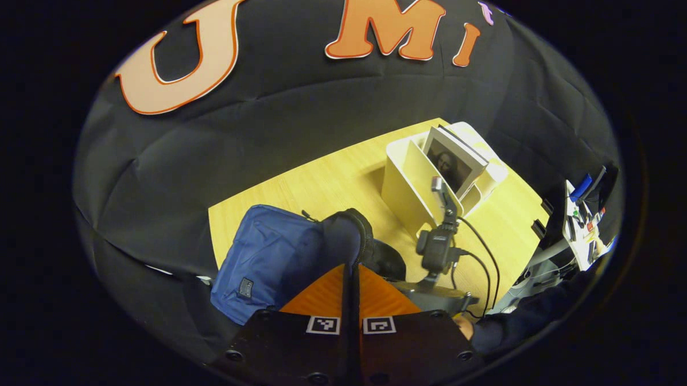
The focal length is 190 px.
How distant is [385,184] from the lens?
487 millimetres

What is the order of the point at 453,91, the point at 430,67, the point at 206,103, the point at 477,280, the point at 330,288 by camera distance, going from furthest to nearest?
the point at 453,91 → the point at 430,67 → the point at 477,280 → the point at 206,103 → the point at 330,288

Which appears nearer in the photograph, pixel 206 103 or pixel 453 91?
pixel 206 103

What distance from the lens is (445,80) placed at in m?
0.535

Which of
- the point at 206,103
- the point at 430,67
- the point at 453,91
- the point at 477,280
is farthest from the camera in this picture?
the point at 453,91

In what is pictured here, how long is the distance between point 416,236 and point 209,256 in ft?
2.533

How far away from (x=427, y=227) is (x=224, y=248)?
22.23 inches

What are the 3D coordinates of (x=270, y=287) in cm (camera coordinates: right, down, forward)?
(-15.3, 22.2, 31.4)

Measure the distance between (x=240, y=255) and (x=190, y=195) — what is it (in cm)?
31.5

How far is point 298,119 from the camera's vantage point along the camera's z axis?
450mm

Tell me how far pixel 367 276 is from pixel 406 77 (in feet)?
2.073

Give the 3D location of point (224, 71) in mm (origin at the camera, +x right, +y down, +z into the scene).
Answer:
(-237, -269, 225)

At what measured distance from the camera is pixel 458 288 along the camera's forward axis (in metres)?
0.360

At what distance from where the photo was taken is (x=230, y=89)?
274 millimetres

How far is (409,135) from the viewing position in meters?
0.709

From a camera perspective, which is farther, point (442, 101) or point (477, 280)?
point (442, 101)

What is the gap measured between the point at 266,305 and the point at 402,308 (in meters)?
0.345

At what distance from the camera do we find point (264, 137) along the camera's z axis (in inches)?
17.59

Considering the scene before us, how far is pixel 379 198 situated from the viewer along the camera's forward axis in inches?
21.69

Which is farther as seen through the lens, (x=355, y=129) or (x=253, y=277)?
(x=355, y=129)

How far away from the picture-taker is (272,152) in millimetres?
508

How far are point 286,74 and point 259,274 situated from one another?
49.1cm

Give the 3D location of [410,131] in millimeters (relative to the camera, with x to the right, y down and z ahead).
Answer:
(290, -307, 722)
